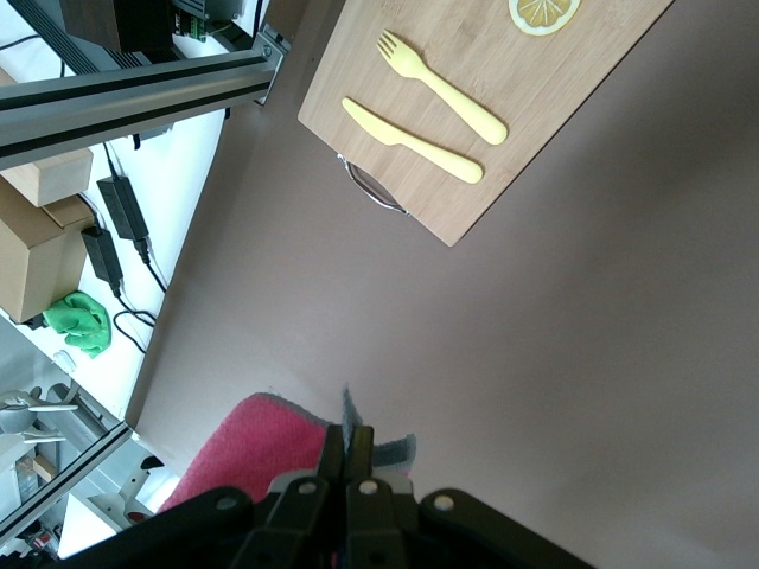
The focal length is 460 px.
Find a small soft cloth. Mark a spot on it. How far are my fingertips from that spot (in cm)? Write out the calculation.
Where the fingertips would meet: at (352, 453), depth ≈ 16.4 cm
Small soft cloth: at (77, 314), depth ≈ 101.4 cm
Forward = object depth - fingertip depth = 101.4 - 16.4 = 85.0 cm
Right of the fingertips ≈ -66.9 cm
Down from the fingertips ≈ 0.3 cm
Straight-line distance = √(forward² + right² + down²) = √(85.0² + (-66.9)² + 0.3²) = 108.2 cm
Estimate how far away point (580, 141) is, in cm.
43.0
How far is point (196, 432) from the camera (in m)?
1.110
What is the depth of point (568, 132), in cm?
43.1
